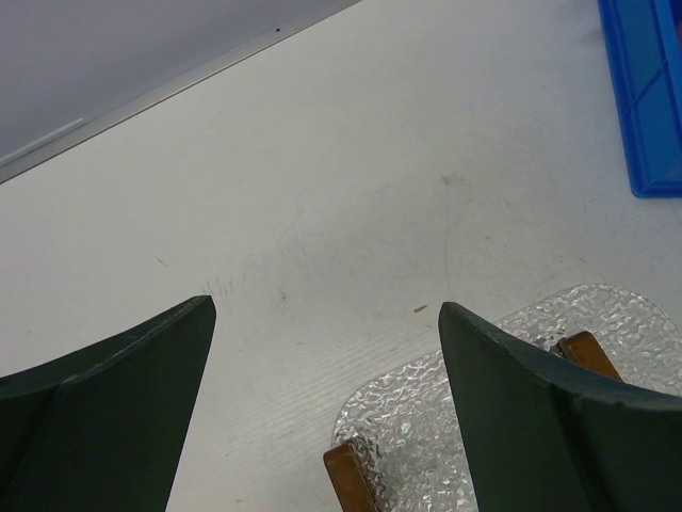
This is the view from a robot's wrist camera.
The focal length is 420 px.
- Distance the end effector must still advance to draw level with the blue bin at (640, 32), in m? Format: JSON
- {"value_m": 0.309}
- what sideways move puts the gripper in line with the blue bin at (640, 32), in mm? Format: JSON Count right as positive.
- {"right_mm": 266}
